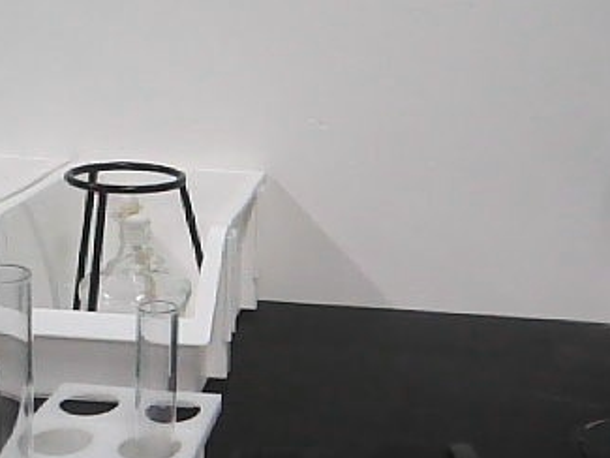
Q1. Give me the difference in range between the surface at (243,318) and the test tube at pixel (0,410), the first being farther. Measure in cm. Roughly is fine.
A1. 46 cm

Q2. which is nearer, the surface at (584,434) or the surface at (361,183)
A2. The surface at (584,434)

Q3. From the camera's point of view, which is nearer: the surface at (297,64) or the surface at (113,333)?
A3. The surface at (113,333)

